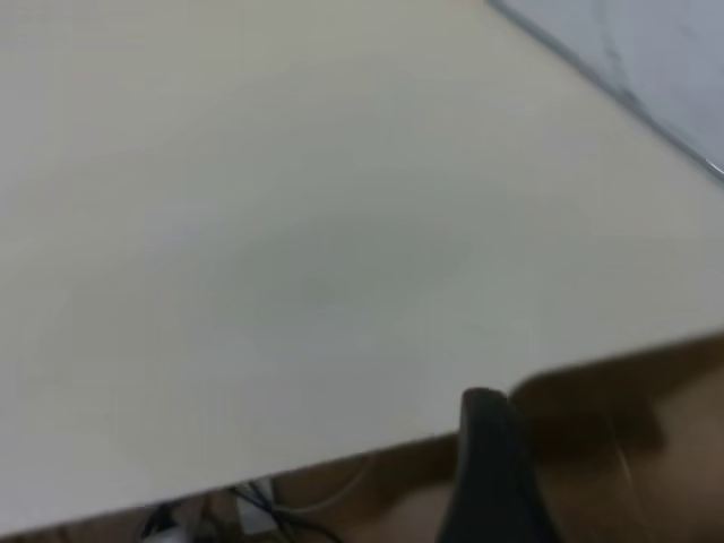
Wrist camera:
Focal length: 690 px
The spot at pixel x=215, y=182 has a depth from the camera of 51.0 centimeters.
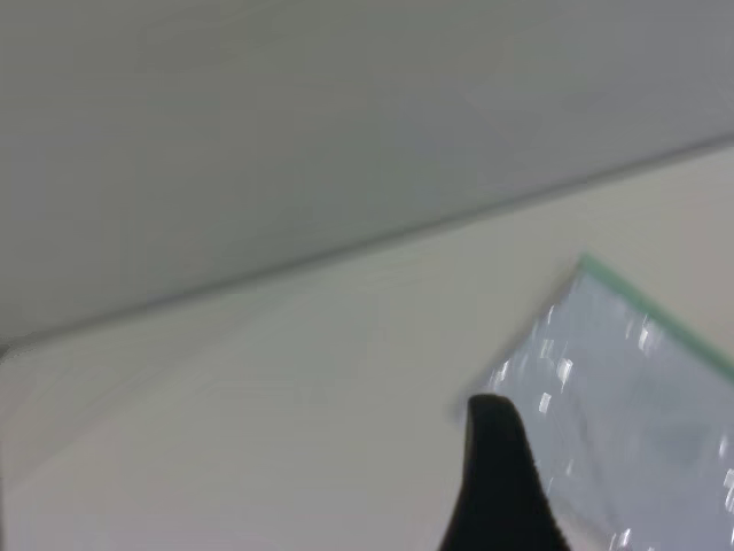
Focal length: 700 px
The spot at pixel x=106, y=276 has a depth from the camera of 71.9 centimeters.
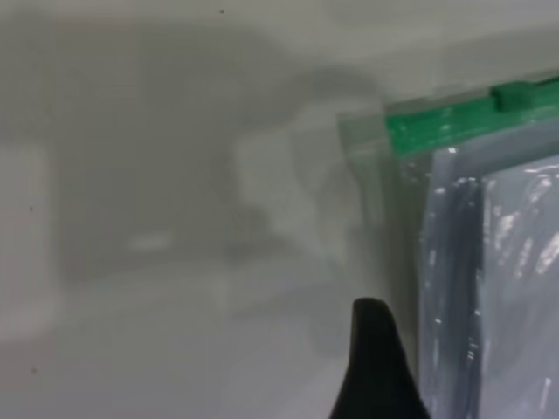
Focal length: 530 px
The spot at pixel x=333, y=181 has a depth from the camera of 16.9 centimeters.
